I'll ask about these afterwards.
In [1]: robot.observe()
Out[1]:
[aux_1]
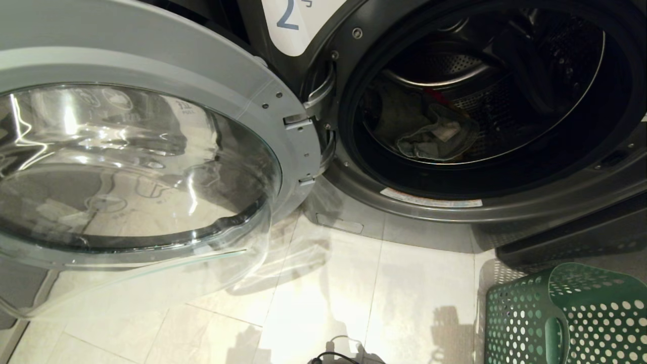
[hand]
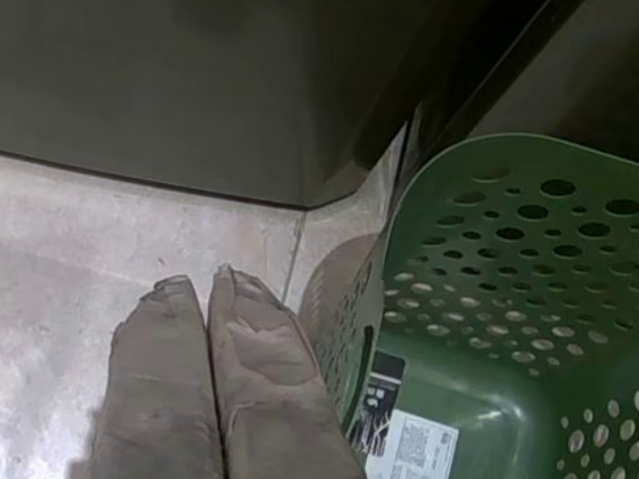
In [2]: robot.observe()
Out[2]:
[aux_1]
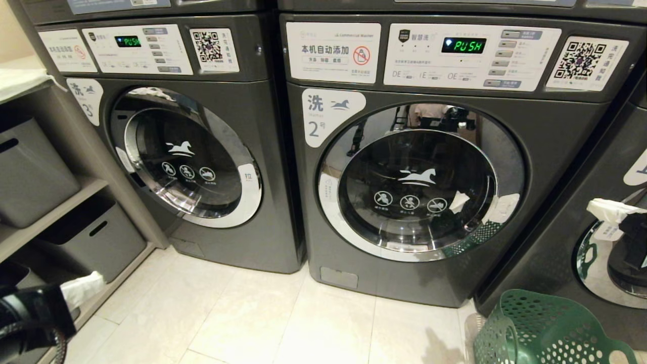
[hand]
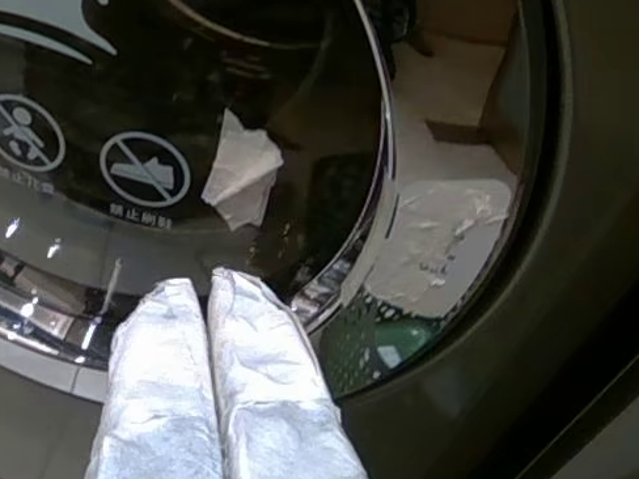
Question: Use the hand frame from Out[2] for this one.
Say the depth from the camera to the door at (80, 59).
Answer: 424 mm, roughly.

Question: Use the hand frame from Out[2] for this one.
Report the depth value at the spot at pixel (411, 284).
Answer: Maybe 460 mm.

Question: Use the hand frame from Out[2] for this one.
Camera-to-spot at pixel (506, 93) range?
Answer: Close to 360 mm.

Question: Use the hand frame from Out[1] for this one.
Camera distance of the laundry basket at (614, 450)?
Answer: Approximately 686 mm.

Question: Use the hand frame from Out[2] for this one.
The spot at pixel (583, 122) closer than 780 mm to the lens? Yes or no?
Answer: Yes.

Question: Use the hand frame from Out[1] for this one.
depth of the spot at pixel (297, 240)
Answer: It's about 799 mm away.

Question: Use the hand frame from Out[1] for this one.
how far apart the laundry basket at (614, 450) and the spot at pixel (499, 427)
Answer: I'd say 117 mm.

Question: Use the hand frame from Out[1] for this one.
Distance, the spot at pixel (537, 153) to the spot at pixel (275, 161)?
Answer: About 254 mm apart.

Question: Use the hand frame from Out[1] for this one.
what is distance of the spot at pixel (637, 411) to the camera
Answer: The camera is 669 mm from the spot at pixel (637, 411).

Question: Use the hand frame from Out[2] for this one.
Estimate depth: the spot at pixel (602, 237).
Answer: It's 408 mm away.

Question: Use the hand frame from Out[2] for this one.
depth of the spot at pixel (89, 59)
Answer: Maybe 422 mm.

